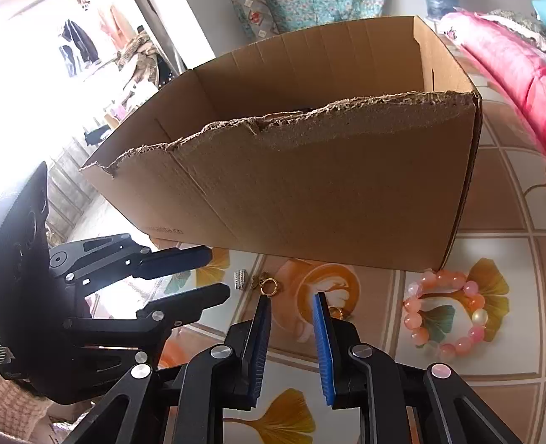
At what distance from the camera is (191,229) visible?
0.20m

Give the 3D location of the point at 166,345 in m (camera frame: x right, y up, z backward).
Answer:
(-0.084, -0.093, -0.170)

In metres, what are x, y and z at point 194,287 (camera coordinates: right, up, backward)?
(-0.064, -0.052, -0.198)

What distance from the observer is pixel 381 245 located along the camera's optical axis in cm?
12.8

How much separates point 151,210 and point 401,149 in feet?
0.63

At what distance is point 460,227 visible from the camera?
0.455ft

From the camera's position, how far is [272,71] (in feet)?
0.92

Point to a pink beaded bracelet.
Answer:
(445, 312)

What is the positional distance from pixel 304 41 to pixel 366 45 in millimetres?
69

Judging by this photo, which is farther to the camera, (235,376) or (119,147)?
(119,147)

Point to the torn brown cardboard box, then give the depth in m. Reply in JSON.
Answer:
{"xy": [306, 182], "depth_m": 0.110}

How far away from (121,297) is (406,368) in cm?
26.3

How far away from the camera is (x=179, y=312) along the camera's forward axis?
0.14 m

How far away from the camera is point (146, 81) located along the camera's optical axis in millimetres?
1466

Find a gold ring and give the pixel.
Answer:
(337, 312)

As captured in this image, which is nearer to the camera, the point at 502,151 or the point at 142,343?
the point at 142,343

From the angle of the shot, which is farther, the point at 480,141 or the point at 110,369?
the point at 480,141

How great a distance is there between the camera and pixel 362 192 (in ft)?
0.33

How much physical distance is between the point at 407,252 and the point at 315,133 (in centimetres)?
8.2

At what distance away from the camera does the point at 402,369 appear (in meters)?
0.07
